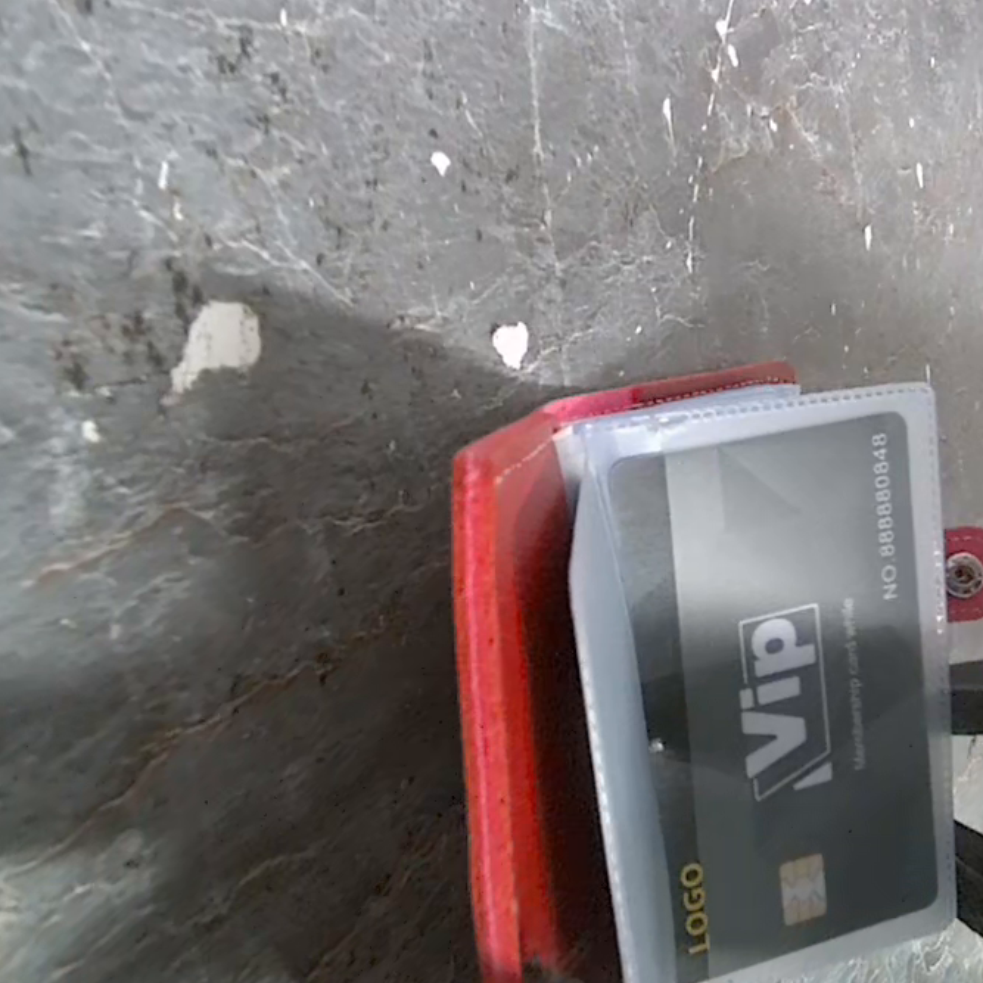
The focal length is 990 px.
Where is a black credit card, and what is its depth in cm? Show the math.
Location: (770, 544)
Opposite edges: (761, 437), (830, 939)
Apparent span = sqrt((830 - 761)**2 + (939 - 437)**2) = 507 px
True span ~ 8.4 cm
Depth = focal length * true span / apparent span = 990 * 8.4 / 507 = 16.4 cm
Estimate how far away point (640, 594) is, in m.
0.15
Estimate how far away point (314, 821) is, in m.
0.12
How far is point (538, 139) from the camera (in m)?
0.16
